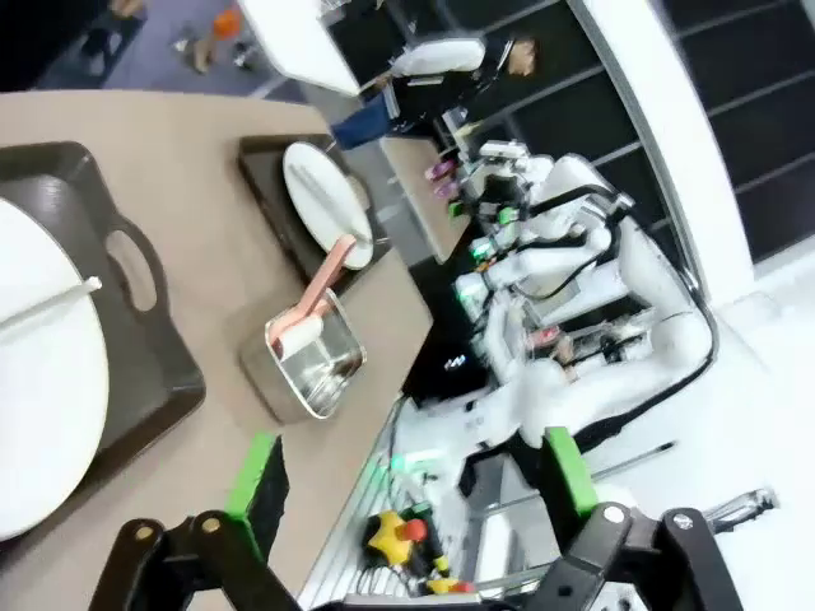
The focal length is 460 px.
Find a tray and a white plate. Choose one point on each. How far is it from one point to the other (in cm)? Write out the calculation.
Tray: pixel (52, 181), depth ≈ 32.9 cm
White plate: pixel (303, 158), depth ≈ 81.1 cm
Gap in the image plane ≈ 21.4 cm
Depth gap = 81.1 - 32.9 = 48.2 cm
Total distance = √(gap in the image plane² + depth gap²) = √(21.4² + 48.2²) = 52.7 cm
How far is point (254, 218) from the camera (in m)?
0.62
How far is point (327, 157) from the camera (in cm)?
93.5
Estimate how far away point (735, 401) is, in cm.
261.4
